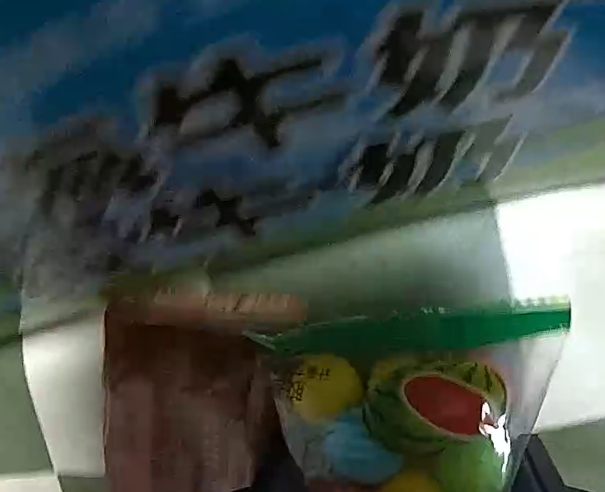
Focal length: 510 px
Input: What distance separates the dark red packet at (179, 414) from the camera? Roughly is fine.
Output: About 122 millimeters.
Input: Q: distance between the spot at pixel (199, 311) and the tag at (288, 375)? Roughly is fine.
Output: Not in this picture.
